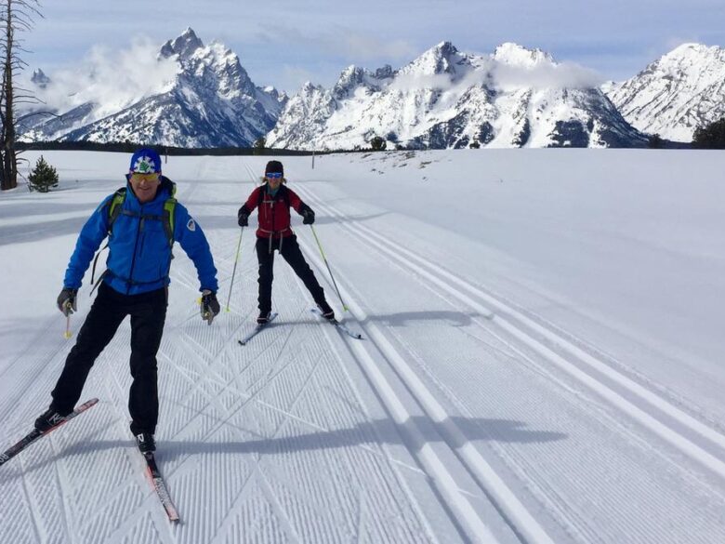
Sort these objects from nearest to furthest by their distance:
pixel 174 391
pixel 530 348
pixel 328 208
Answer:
pixel 174 391 < pixel 530 348 < pixel 328 208

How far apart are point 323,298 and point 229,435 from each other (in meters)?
3.13

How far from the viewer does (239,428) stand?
4781 mm

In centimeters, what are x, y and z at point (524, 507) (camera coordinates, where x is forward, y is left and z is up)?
(380, -104, -151)

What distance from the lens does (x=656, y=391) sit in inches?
219

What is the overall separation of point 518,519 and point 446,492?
19.1 inches

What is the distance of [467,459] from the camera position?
170 inches

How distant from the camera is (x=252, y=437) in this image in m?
4.64

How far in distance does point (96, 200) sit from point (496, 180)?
15.9 meters

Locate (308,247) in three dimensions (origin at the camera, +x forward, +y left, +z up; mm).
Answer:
(12363, 1131, 504)

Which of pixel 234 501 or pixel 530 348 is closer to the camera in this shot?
pixel 234 501

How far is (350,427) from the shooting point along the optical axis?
4797 millimetres

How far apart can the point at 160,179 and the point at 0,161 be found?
2708 centimetres

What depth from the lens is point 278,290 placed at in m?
9.09

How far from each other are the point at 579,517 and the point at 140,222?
11.5 feet

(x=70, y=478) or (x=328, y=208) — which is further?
(x=328, y=208)

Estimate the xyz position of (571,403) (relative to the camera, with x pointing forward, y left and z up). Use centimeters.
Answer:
(534, -188, -118)

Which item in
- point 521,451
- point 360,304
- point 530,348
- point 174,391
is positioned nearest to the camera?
point 521,451

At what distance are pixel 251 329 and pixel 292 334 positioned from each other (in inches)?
20.6

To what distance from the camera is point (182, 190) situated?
2452 centimetres

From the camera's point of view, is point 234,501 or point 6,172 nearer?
point 234,501

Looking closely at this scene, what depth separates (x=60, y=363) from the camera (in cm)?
606

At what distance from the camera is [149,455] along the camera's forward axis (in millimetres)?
4142
